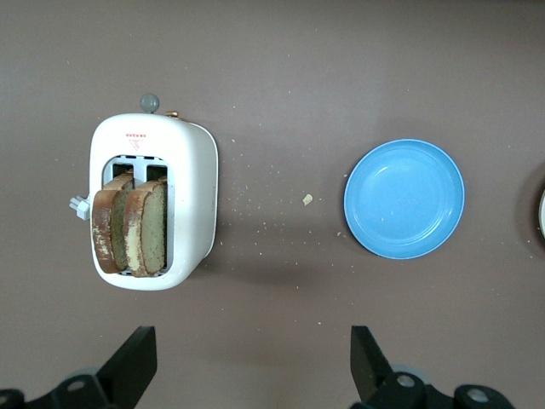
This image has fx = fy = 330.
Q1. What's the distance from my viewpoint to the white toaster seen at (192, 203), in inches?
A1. 16.2

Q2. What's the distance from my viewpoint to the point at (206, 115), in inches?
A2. 21.4

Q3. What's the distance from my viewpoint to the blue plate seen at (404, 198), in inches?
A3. 21.8

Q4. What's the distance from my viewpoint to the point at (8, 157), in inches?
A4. 21.8

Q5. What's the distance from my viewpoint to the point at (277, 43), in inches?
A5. 20.7

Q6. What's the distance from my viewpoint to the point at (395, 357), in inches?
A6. 23.8

